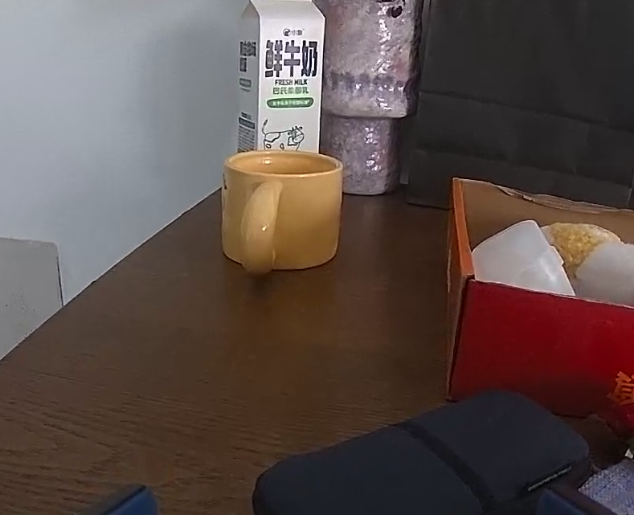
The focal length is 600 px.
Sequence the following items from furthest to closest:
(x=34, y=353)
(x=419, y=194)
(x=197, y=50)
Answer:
1. (x=197, y=50)
2. (x=419, y=194)
3. (x=34, y=353)

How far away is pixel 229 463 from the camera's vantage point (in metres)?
0.256

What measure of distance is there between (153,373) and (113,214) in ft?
2.063

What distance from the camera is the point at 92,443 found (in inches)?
10.30

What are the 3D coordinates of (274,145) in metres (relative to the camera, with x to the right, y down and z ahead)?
(-0.045, -0.119, 0.625)

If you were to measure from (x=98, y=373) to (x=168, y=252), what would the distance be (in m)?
0.188

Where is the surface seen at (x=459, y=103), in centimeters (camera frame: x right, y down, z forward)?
(15.3, -17.2, 63.4)

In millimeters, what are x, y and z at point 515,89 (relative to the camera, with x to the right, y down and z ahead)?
(212, -188, 614)

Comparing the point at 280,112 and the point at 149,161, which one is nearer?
the point at 280,112

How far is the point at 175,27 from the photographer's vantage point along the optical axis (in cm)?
77.7

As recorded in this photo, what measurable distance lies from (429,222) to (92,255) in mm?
575

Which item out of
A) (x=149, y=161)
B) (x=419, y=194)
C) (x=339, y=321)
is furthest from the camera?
(x=149, y=161)

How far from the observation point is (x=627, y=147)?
0.594 meters

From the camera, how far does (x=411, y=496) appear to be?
0.199 metres

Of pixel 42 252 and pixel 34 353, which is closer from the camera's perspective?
pixel 34 353

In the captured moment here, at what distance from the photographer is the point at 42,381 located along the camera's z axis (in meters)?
0.307

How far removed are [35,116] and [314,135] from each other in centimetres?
50.6

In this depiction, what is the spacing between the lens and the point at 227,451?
0.264 metres

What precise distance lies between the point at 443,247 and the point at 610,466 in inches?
12.62

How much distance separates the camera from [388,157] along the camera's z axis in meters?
0.687

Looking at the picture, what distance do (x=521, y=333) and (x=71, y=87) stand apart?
0.791 m

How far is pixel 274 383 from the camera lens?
12.55 inches

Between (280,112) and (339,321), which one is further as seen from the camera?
(280,112)
